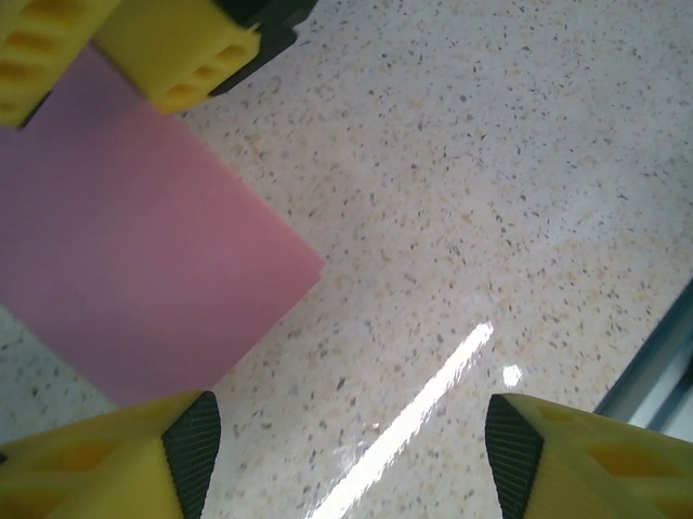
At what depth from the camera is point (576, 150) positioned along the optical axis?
0.220 m

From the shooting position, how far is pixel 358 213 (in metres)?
0.189

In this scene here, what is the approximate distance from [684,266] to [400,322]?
166mm

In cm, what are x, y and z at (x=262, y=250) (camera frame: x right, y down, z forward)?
(-3.5, -0.4, 17.7)

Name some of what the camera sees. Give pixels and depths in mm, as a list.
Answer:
- paper (130,270): 164 mm

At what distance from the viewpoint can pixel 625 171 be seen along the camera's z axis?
0.226 m

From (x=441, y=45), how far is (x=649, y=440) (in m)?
0.198

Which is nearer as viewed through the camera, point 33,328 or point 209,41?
point 209,41

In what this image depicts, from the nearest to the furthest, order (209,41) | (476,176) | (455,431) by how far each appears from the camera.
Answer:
(209,41), (455,431), (476,176)

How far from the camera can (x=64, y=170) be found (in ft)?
0.538

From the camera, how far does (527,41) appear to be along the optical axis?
0.224m

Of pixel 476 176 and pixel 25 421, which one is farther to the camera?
pixel 476 176

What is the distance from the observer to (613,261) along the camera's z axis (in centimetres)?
21.6

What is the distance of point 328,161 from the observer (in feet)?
0.619

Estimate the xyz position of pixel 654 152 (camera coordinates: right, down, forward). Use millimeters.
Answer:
(172, -59, 232)

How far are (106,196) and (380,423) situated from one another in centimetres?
14.5

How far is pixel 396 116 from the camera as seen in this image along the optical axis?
200 millimetres

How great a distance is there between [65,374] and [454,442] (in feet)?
0.519
